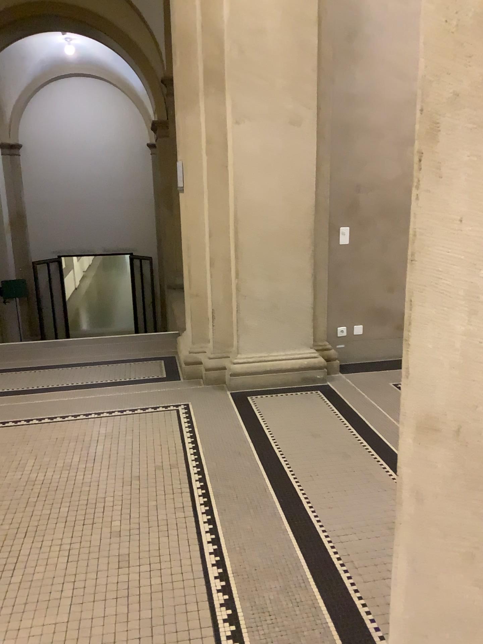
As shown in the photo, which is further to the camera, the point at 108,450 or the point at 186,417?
the point at 186,417

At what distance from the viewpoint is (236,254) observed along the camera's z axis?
4.16m

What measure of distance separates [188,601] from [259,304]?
2510mm

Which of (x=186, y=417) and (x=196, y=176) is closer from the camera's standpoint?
(x=186, y=417)

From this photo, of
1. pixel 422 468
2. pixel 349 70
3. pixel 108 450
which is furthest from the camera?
pixel 349 70

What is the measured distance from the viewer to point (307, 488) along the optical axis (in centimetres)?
288

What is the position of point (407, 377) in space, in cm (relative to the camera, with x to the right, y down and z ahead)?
(34, 13, 109)

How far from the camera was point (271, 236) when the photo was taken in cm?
416

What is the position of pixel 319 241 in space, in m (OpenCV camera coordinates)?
(0.66, -0.61, 4.44)

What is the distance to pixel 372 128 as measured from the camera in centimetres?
447

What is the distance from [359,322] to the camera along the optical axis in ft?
15.9

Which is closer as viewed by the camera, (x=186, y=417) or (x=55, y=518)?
(x=55, y=518)

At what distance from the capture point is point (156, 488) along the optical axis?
2.90 m

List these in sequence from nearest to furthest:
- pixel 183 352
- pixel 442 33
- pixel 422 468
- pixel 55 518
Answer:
pixel 442 33 → pixel 422 468 → pixel 55 518 → pixel 183 352

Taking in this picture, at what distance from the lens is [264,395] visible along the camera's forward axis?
4.20 m

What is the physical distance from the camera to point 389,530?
2453 mm

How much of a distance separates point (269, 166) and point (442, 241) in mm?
3256

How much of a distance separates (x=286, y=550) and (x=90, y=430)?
178 centimetres

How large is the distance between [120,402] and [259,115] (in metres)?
2.38

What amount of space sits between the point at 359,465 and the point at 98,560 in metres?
1.54

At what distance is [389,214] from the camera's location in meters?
4.72

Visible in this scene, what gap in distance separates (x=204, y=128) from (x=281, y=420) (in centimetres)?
228

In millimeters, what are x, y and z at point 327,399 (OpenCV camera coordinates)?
(658, 647, 4070)
